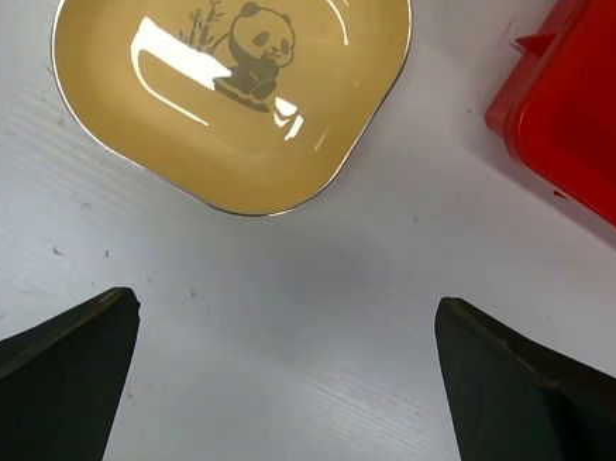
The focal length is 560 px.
Is the closest approach of the TCP's axis to the yellow dish at <229, 40> within 2.2 cm?
Nope
By how much should the gripper move forward to bring its tips level with the yellow dish at <229, 40> (cm)? Roughly is fine. Reply in plain English.
Along the tool axis, the yellow dish at <229, 40> sits beyond the tool tip by 17 cm.
